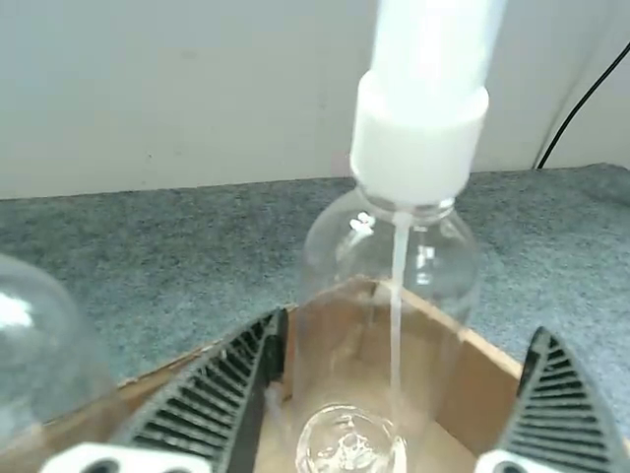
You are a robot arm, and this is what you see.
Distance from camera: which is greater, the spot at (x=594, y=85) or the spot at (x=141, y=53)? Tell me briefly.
the spot at (x=594, y=85)
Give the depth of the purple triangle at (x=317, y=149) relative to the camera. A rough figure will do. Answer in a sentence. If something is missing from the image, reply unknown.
unknown
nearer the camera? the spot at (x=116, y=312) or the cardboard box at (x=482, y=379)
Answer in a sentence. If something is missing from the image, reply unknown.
It looks like the cardboard box at (x=482, y=379) is nearer.
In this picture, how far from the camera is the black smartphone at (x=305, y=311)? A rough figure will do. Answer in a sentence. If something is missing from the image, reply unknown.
unknown
